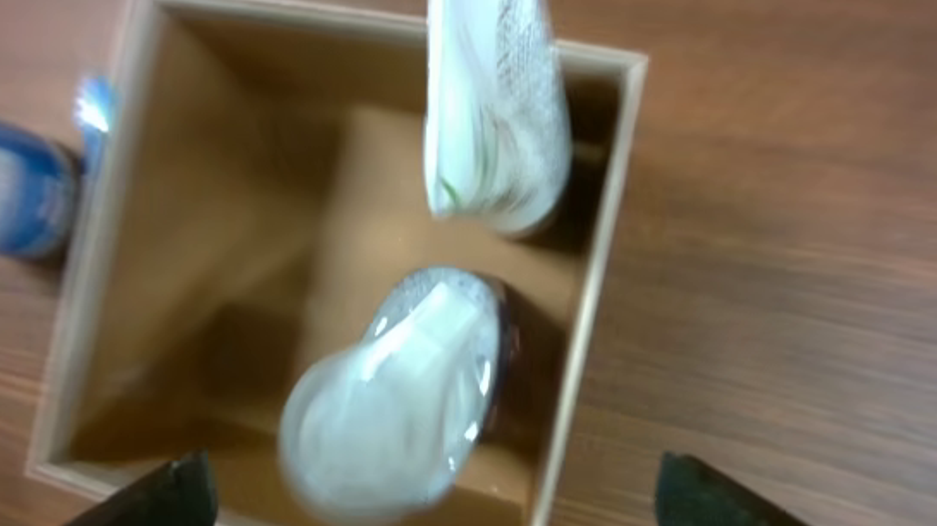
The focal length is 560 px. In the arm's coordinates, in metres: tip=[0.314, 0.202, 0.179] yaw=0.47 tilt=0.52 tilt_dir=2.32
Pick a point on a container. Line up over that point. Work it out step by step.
Container: at (258, 226)
Going straight down, the gripper lands at: (490, 402)
Error right in the picture ~ -0.140 m
Error up in the picture ~ 0.075 m
Picture right, in the arm's axes = (cos(yaw), sin(yaw)) = (cos(0.47), sin(0.47)) = (0.892, 0.453)
Picture up, in the arm's axes = (-sin(yaw), cos(yaw)) = (-0.453, 0.892)
Move = error right * picture right + error up * picture up = -0.140 * (0.892, 0.453) + 0.075 * (-0.453, 0.892) = (-0.159, 0.003) m
Goal = tip + move = (0.314, 0.202) + (-0.159, 0.003) = (0.155, 0.205) m
Length of the move = sqrt((-0.159)**2 + 0.003**2) = 0.159 m
Lined up before moving (within 0.02 m)? 0.159 >= 0.02, so no
